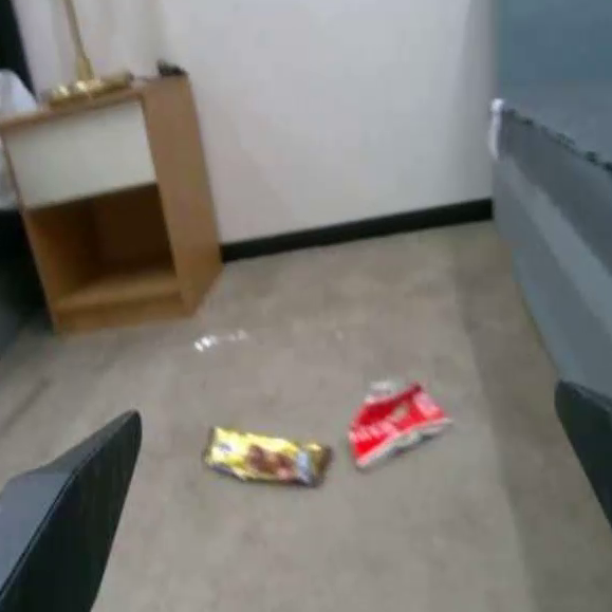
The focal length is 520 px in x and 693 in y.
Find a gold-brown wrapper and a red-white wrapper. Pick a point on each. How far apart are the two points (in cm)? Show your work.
Gold-brown wrapper: at (267, 458), depth: about 81.6 cm
Red-white wrapper: at (396, 422), depth: about 80.7 cm
Difference in the image plane: about 20.4 cm
Depth difference = 81.6 - 80.7 = 0.9 cm
Distance = sqrt(difference in the image plane^2 + depth difference^2) = sqrt(20.4^2 + 0.9^2) = 20.4 cm
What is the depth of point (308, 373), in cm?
102.0
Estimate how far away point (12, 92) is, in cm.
144.3
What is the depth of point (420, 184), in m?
1.492
